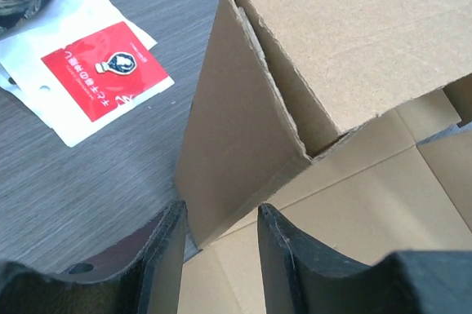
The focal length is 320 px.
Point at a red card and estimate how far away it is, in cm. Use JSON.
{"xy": [107, 68], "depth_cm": 26.7}
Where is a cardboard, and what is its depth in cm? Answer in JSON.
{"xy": [328, 55], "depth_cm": 9.5}
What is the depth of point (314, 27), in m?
0.098
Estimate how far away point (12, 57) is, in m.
0.240
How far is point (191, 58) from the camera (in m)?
0.304
